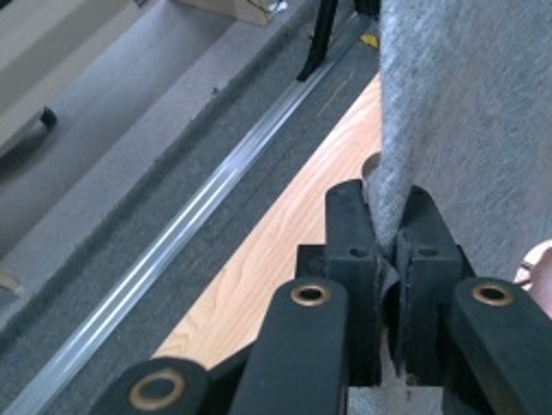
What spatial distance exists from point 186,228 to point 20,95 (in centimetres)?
51.3

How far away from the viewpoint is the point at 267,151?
136.2 cm

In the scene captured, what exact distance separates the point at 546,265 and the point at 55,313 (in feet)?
4.335

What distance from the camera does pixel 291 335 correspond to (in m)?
0.064

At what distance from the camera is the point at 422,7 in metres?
0.076

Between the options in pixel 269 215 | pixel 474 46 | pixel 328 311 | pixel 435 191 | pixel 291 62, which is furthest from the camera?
pixel 291 62

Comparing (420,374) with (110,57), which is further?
(110,57)

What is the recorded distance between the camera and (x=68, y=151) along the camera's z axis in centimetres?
163.7

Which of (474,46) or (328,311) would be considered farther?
(474,46)

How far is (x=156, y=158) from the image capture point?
148.6 cm

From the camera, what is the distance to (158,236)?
133.0 cm

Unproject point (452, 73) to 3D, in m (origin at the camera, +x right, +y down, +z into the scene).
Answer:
(0.034, -0.026, 0.088)

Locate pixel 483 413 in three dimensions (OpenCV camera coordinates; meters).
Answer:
(0.030, 0.030, 0.067)

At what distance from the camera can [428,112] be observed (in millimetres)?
87

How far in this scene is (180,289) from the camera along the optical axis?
1.229 m

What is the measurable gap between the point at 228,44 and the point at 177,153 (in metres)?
0.466

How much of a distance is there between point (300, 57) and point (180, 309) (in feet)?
2.795

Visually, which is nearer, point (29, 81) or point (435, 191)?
point (435, 191)

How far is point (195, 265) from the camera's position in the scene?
1.249 metres

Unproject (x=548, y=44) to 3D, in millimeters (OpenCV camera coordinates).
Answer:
(83, -50, 134)

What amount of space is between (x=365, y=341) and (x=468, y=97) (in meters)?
0.066

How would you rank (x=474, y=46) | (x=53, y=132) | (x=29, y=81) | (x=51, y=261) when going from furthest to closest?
(x=53, y=132) > (x=51, y=261) > (x=29, y=81) > (x=474, y=46)

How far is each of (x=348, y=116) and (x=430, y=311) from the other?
0.485 m
